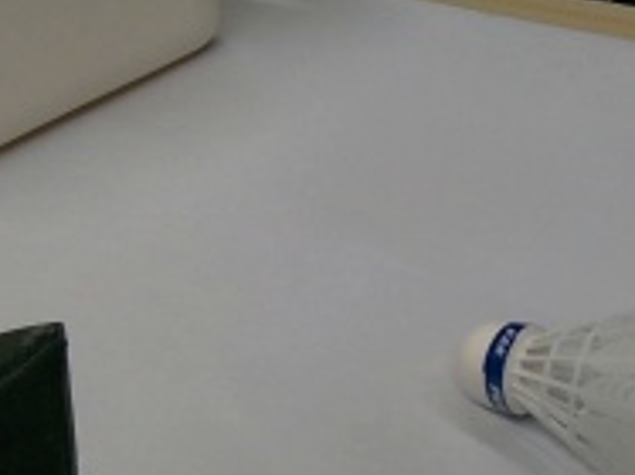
between the surface at (205,398) and the shuttlecock at (633,395) which is further from camera Answer: surface at (205,398)
Which is farther from the spot the photo was taken from, the surface at (453,371) or the surface at (558,103)? Answer: surface at (558,103)
Compute the depth of the surface at (276,361) in camera coordinates. Answer in centimetres. Round it. Number only. Answer: 24
